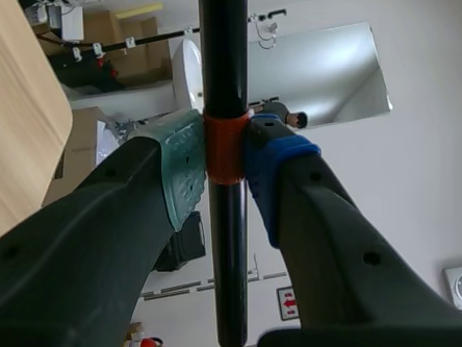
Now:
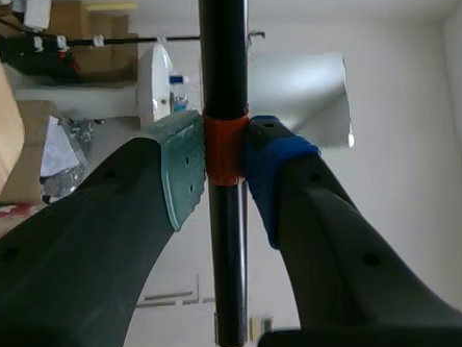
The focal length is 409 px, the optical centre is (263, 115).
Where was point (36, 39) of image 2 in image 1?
[75, 49]
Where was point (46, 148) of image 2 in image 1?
[98, 151]
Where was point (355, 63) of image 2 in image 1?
[383, 29]
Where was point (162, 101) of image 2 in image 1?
[199, 94]
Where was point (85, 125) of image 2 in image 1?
[131, 126]
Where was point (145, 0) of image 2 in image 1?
[168, 0]
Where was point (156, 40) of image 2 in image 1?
[184, 33]
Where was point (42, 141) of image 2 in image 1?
[93, 144]
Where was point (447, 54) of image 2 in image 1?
out of view
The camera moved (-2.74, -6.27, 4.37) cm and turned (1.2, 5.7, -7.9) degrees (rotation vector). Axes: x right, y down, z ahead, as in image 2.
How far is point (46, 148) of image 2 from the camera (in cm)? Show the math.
Same point in image 1: (98, 151)
Lens distortion: small
Without the rotation = (98, 151) rotated by (-1.2, -5.7, 7.9) degrees = (44, 134)
Parallax in y = 134 - 148 = -14 px
Pixels from centre = 134 - 115 = 19 px
Depth = (focal length * move down - pixels from centre * move ahead) / parallax = (409 * (-6.27) - 19 * 4.37) / (-14) = (-2564.43 - 83.03) / (-14) = -2647.46 / (-14) = 189.1 cm
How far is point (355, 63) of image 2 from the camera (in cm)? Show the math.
Same point in image 1: (383, 29)
Lens distortion: small
Without the rotation = (383, 29) rotated by (-1.2, -5.7, 7.9) degrees = (349, 54)
Parallax in y = 54 - 63 = -9 px, too small to triangulate
Estimated depth ≈ 275.4 cm
